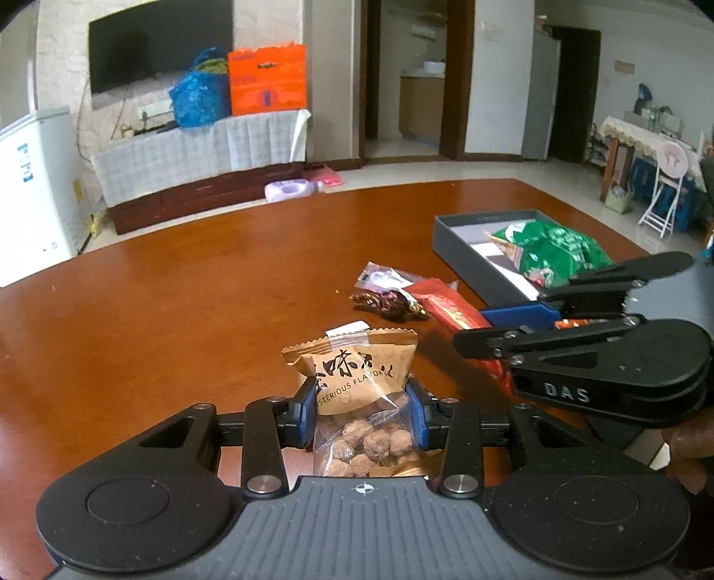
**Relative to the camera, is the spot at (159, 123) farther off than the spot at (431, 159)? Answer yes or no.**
No

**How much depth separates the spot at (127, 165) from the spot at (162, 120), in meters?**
0.28 meters

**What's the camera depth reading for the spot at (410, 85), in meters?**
3.21 meters

